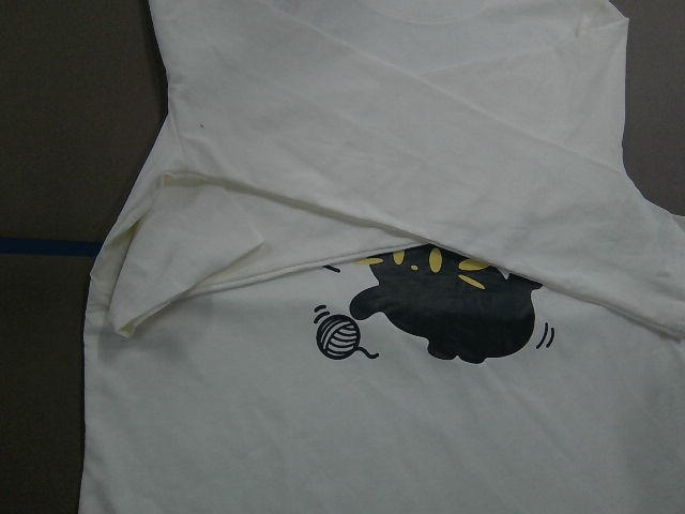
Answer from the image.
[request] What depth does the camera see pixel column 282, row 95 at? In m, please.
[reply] Looks like 0.387 m.
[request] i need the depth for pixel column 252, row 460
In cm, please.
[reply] 31.7 cm from the camera.
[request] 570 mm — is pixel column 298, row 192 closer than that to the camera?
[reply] Yes
